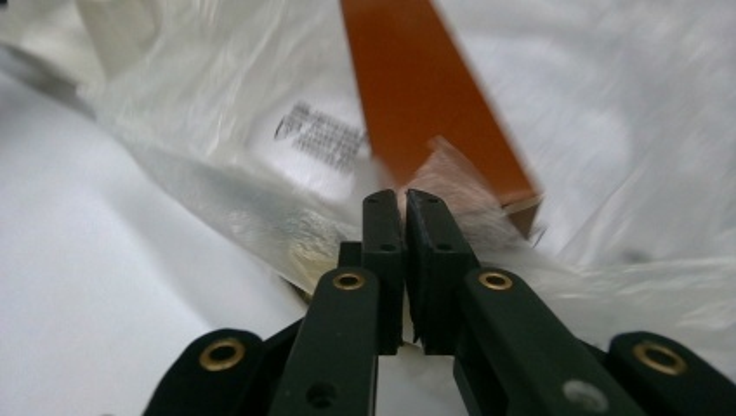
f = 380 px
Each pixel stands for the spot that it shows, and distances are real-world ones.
Query: How far does the spot at pixel x=155, y=25 sit from the spot at pixel x=533, y=63? Round it.
Result: ~22 centimetres
Query: Would you say the spot at pixel x=684, y=96 lies more than 30 centimetres from where the camera is? Answer yes or no.
Result: No
Query: i need the depth for the spot at pixel x=75, y=104
Round it.
Result: ~28 centimetres
